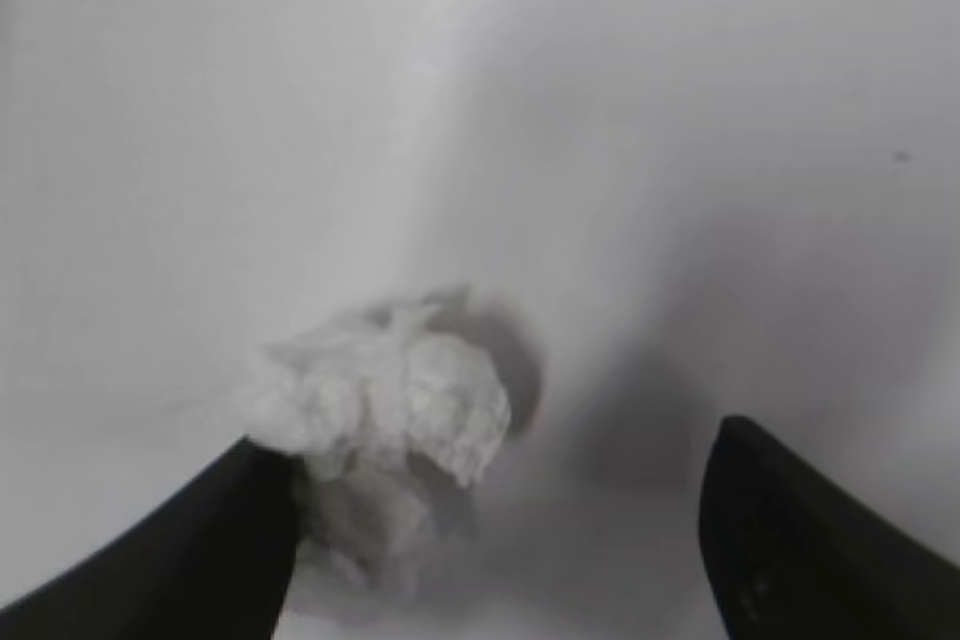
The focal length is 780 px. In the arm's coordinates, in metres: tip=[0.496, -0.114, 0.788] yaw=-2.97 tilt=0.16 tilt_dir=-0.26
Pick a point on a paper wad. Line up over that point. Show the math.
Paper wad: at (382, 420)
Where the gripper would land: (514, 438)
Gap right in the picture ≈ -0.018 m
Gap up in the picture ≈ 0.012 m
Picture right, in the arm's axes = (cos(yaw), sin(yaw)) = (cos(-2.97), sin(-2.97)) = (-0.985, -0.171)
Picture up, in the arm's axes = (-sin(yaw), cos(yaw)) = (0.171, -0.985)
Move = gap right × picture right + gap up × picture up = -0.018 × (-0.985, -0.171) + 0.012 × (0.171, -0.985) = (0.020, -0.009) m
New position = tip + move = (0.496, -0.114) + (0.020, -0.009) = (0.516, -0.123) m
Length of the move = √(0.020² + (-0.009)²) = 0.022 m
Lined up already (within 0.02 m)? 0.022 ≥ 0.02, so no
